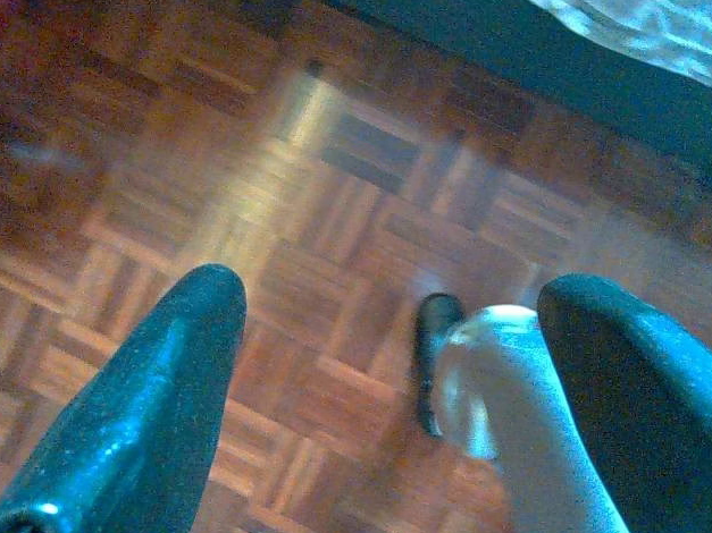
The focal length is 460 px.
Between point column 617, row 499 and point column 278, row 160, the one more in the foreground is point column 617, row 499.
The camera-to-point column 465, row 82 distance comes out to 64.4cm.
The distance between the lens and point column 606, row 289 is 8.4cm.
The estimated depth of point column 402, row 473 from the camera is 66.5cm.
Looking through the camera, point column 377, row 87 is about 65.4cm away.
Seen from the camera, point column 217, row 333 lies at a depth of 7.9cm.
